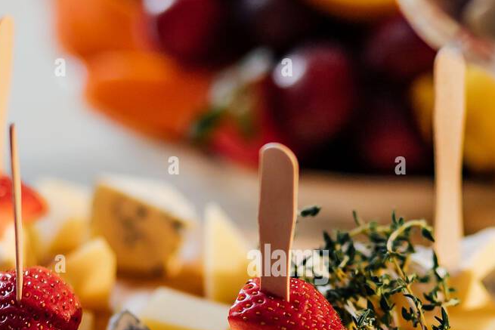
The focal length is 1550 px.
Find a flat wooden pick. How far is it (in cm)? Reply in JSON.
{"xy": [448, 153], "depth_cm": 39.2}
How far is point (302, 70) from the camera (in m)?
0.520
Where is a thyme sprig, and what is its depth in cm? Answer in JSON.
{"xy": [391, 315], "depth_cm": 37.4}
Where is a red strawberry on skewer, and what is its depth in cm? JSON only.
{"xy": [295, 324], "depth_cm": 35.5}
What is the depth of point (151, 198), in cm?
46.1
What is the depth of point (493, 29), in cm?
30.3
